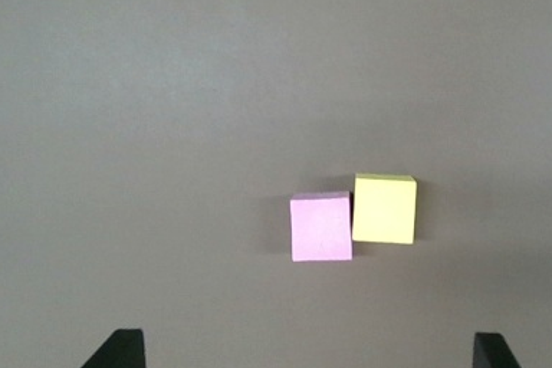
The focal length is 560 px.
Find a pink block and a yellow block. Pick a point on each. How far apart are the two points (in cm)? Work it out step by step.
Pink block: pixel (321, 216), depth ~ 55.5 cm
Yellow block: pixel (385, 197), depth ~ 55.3 cm
Difference in the image plane ~ 6.7 cm
Depth difference = 55.5 - 55.3 = 0.2 cm
Distance = sqrt(difference in the image plane**2 + depth difference**2) = sqrt(6.7**2 + 0.2**2) = 6.7 cm
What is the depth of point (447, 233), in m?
0.61
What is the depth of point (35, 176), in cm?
61.4
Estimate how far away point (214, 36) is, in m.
0.60
